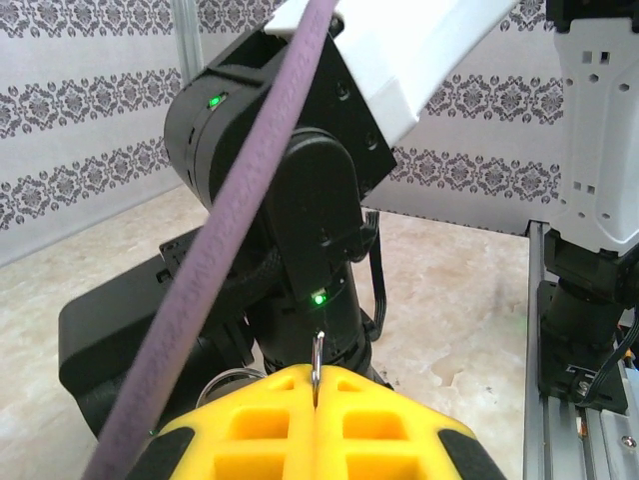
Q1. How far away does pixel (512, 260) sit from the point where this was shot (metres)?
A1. Looks like 0.583m.

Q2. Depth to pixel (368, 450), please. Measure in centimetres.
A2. Maybe 6.0cm.

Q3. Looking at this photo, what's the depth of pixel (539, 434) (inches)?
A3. Pixel (539, 434) sits about 13.2in away.

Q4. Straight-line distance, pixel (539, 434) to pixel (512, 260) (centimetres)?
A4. roughly 30.1cm

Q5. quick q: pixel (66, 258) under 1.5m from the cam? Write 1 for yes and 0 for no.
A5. 1

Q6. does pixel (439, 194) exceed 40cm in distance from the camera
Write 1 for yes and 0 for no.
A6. 1

